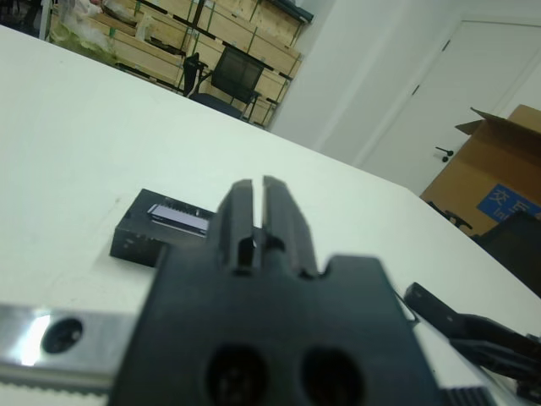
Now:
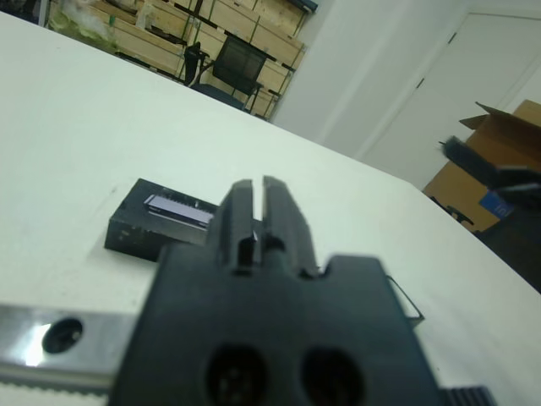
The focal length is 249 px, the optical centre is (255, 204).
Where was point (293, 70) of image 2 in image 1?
[290, 79]
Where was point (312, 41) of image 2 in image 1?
[308, 51]
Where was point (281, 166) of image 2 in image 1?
[279, 173]
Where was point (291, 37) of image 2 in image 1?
[287, 47]
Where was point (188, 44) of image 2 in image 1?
[186, 55]
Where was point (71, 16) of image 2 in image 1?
[72, 28]
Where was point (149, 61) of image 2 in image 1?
[148, 71]
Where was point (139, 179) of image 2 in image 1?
[143, 189]
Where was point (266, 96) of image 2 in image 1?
[264, 105]
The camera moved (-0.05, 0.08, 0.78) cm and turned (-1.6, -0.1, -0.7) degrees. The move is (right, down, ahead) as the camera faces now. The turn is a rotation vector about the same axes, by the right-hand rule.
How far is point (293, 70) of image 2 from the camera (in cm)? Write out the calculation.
In image 1: (290, 79)
Lens distortion: small
Without the rotation = (290, 79) rotated by (1.6, 0.1, 0.7) degrees = (293, 71)
Parallax in y = 71 - 70 = 1 px, too small to triangulate
Estimated depth ~ 259.7 cm
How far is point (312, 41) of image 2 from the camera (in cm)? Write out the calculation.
In image 1: (308, 51)
Lens distortion: small
Without the rotation = (308, 51) rotated by (1.6, 0.1, 0.7) degrees = (311, 42)
Parallax in x = 311 - 312 = -1 px, too small to triangulate
Estimated depth ~ 241.2 cm
